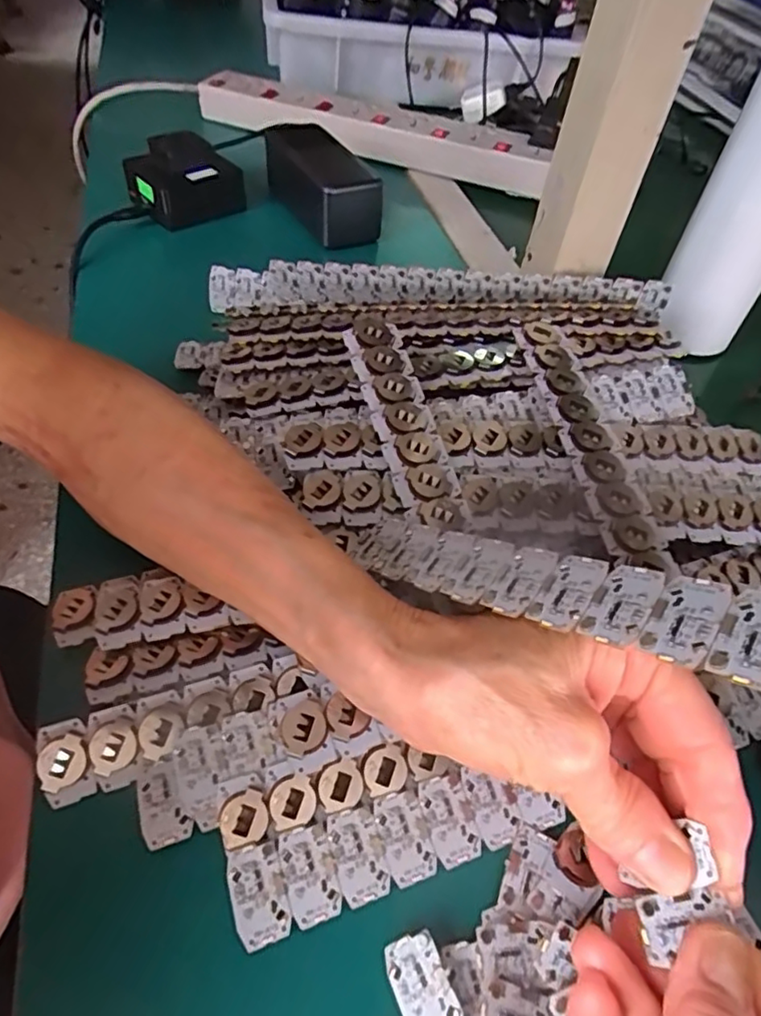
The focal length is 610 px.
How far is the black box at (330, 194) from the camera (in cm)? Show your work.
Edge pixels: (267, 128), (378, 239)
Actual size ≈ 13.3 cm
Apparent size = sqrt((378 - 267)^2 + (239 - 128)^2) = 157 px
Distance from the camera = focal length * actual size / apparent size = 610 * 13.3 / 157 = 51.7 cm
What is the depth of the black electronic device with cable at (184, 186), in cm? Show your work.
Edge pixels: (125, 181), (244, 181)
Actual size ≈ 9.8 cm
Apparent size = 244 - 125 = 119 px
Distance from the camera = focal length * actual size / apparent size = 610 * 9.8 / 119 = 50.2 cm
